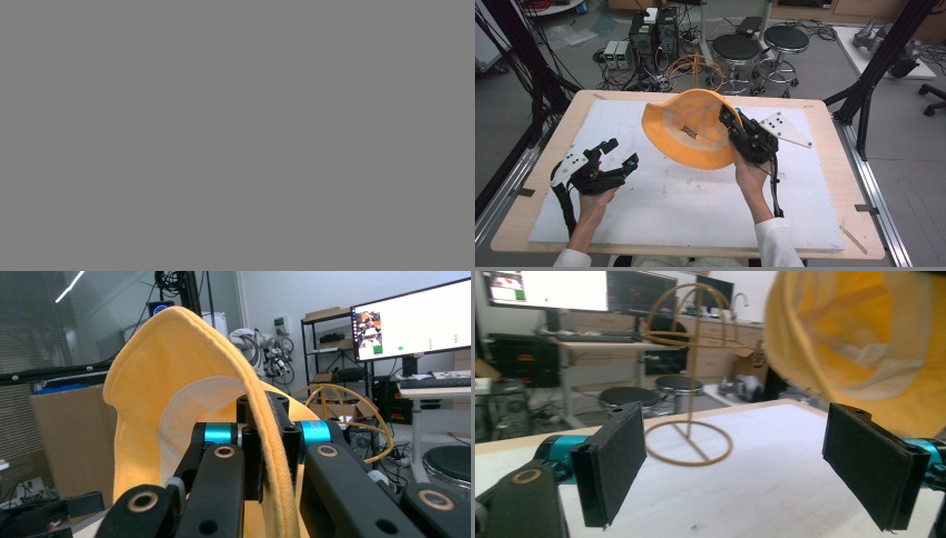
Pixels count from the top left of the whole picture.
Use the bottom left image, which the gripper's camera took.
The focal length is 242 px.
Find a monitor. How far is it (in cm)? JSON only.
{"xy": [411, 321], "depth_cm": 137.1}
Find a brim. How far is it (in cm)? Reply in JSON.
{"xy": [183, 366], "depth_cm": 18.1}
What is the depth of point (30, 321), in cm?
202.9
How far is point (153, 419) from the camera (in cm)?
20.8
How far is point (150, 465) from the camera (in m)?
0.204
